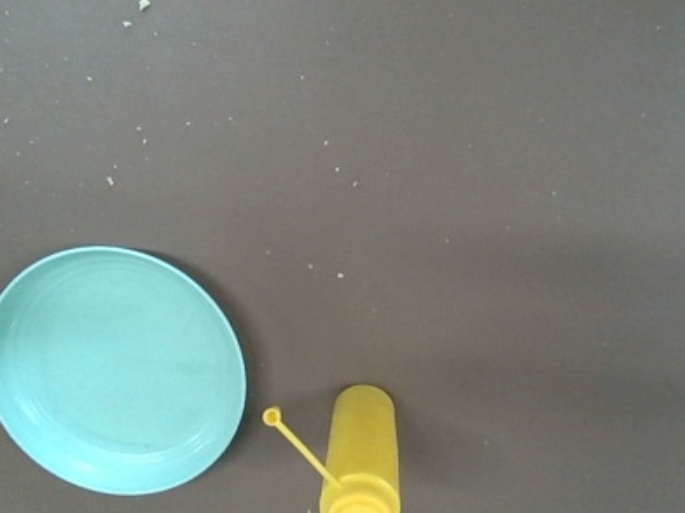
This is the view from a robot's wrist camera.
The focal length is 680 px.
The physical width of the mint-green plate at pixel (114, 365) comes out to 198 millimeters.
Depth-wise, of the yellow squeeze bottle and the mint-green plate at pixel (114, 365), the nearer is the yellow squeeze bottle.
